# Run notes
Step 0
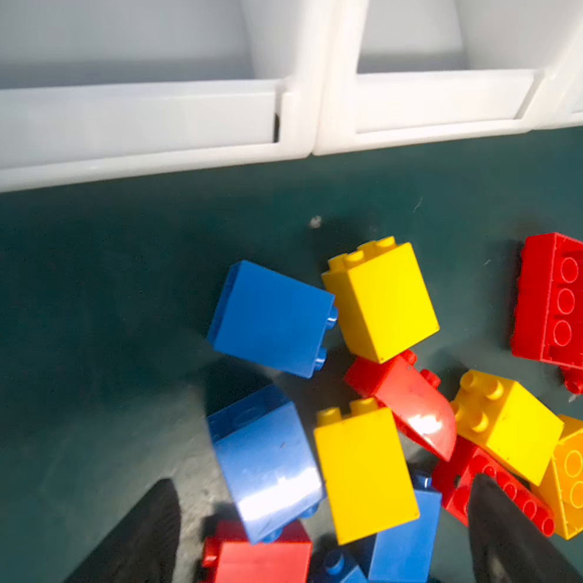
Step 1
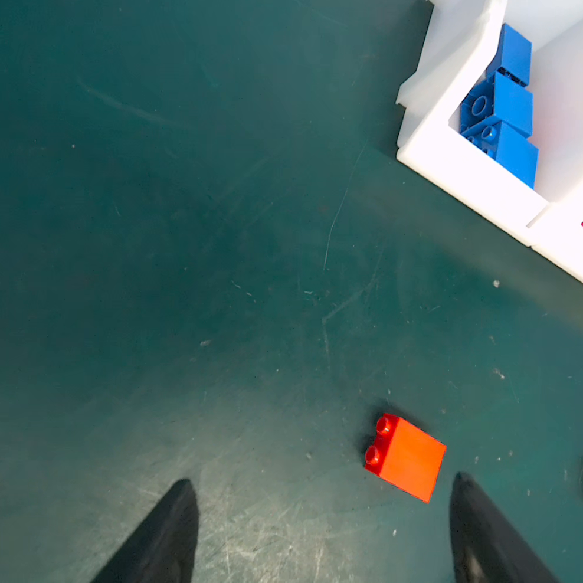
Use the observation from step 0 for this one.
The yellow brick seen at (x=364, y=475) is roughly 3 centimetres across.
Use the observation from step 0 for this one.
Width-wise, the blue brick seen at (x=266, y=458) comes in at 3 centimetres.
